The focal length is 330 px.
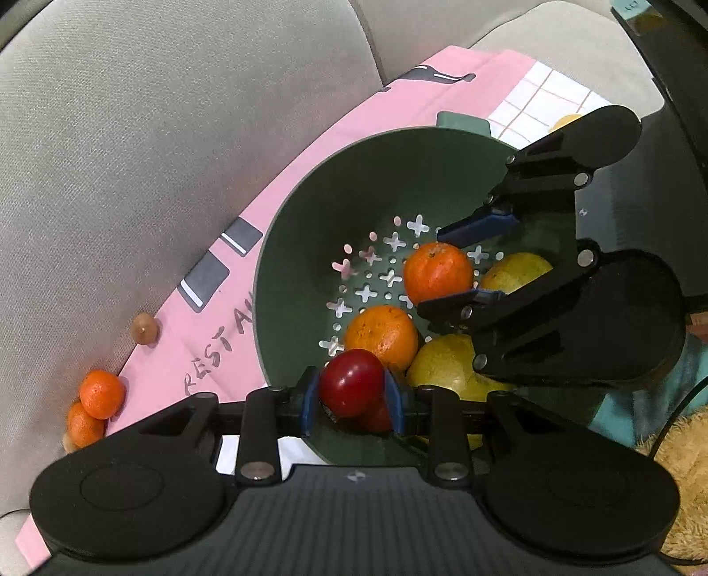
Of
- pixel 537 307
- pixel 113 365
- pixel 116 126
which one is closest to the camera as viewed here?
pixel 537 307

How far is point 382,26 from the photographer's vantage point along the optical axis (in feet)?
0.788

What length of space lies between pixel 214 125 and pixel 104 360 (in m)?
0.212

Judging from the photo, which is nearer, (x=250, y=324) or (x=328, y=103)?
(x=250, y=324)

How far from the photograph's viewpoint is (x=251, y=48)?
18.7cm

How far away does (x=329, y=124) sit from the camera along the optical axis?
0.269 m

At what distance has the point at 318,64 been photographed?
0.227m

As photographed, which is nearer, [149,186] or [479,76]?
[149,186]

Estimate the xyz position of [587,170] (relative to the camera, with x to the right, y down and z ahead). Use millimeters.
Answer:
(109, -61, 118)

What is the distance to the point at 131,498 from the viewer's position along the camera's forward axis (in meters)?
0.045

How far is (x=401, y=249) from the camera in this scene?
0.703 feet

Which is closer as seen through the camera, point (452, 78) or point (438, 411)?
point (438, 411)

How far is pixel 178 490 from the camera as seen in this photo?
5.1 cm

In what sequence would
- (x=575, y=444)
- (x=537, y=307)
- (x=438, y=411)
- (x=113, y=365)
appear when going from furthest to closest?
(x=113, y=365), (x=537, y=307), (x=438, y=411), (x=575, y=444)

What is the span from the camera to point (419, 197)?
0.196 meters

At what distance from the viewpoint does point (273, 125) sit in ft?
0.768

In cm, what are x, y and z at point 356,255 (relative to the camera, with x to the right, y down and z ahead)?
(0.0, -2.9, 20.9)

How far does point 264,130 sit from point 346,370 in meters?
0.203

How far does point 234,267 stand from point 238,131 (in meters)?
0.106

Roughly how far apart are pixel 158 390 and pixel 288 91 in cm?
25.7

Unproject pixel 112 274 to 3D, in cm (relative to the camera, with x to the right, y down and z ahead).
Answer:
(-18.5, -2.0, 19.9)

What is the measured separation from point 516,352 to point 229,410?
0.376 feet

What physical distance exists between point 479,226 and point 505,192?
2.6cm
